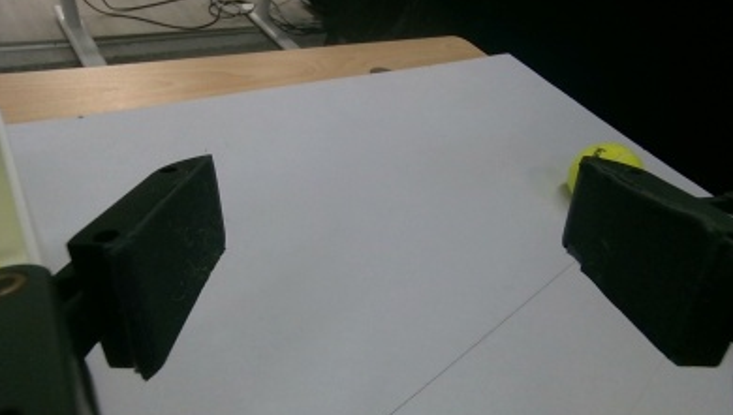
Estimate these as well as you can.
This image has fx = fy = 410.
- please estimate depth for pixel (12, 237)
Answer in centimeters.
- 21.2cm.
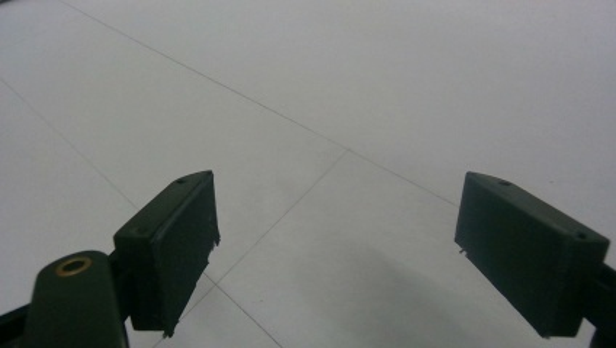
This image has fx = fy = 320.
- please estimate depth for pixel (438, 92)
Answer in centimeters.
- 19.8cm.
